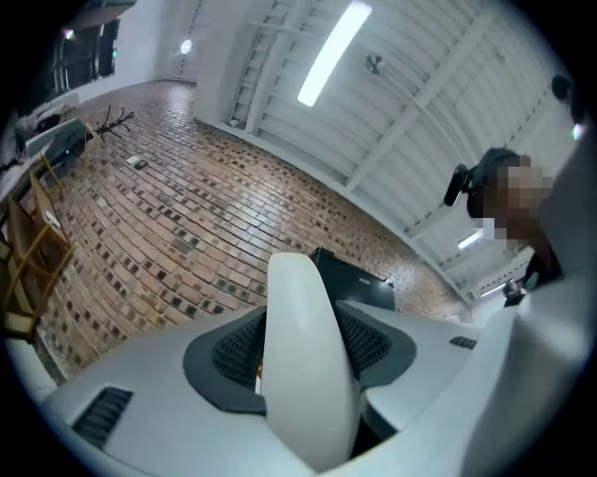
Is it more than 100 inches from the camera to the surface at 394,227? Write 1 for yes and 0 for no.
0
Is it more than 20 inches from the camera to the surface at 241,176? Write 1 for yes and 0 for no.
1
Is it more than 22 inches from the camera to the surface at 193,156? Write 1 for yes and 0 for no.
1
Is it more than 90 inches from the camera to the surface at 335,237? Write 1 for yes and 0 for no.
0
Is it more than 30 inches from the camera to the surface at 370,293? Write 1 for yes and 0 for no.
0
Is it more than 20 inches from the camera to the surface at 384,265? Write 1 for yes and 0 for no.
1
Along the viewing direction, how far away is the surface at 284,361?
I'd say 2.4 inches.
